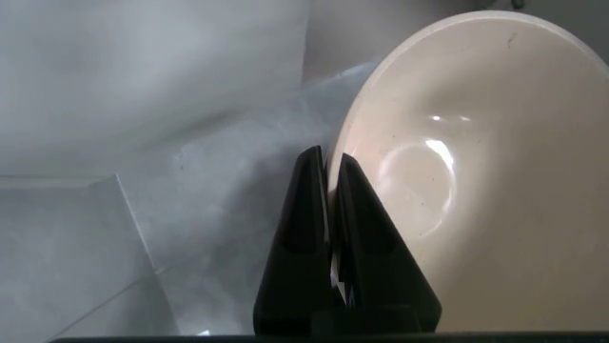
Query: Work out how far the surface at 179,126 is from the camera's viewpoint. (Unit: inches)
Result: About 18.4 inches from the camera.
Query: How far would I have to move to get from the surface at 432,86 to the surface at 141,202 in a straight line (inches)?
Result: Close to 27.3 inches.
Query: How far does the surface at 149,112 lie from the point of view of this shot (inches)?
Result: That's 14.6 inches.
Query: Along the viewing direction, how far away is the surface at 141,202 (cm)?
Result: 68.5 centimetres from the camera.
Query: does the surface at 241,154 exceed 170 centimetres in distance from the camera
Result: no
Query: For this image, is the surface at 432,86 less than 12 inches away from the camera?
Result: yes
